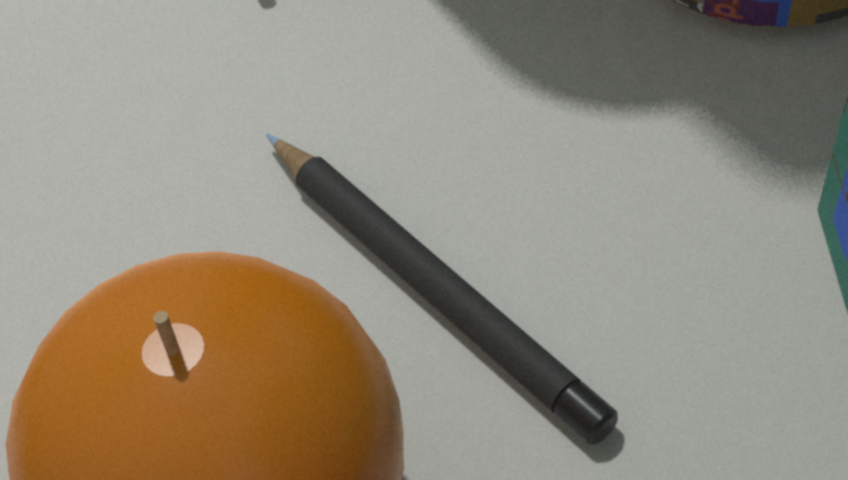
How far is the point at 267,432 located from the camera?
0.782 ft

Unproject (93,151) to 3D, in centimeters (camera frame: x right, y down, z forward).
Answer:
(-8.7, -2.3, 36.6)

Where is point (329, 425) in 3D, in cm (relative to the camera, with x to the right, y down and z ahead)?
(-1.7, 3.2, 24.4)

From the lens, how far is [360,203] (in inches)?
13.29

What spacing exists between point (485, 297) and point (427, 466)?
46 mm

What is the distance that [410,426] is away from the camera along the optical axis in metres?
0.31

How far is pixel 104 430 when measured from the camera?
23.8 centimetres

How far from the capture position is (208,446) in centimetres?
23.5

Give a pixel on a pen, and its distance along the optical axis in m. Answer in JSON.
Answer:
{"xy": [452, 296], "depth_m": 0.320}

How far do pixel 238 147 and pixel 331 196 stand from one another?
0.04m

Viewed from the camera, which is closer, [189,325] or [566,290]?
[189,325]

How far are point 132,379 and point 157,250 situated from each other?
0.11 meters

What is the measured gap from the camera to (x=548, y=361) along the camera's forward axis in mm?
308

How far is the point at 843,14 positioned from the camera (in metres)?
0.37

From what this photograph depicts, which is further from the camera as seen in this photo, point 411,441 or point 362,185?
point 362,185

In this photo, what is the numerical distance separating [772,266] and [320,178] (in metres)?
0.11

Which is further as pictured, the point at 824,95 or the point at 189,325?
the point at 824,95

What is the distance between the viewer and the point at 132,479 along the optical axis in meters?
0.23
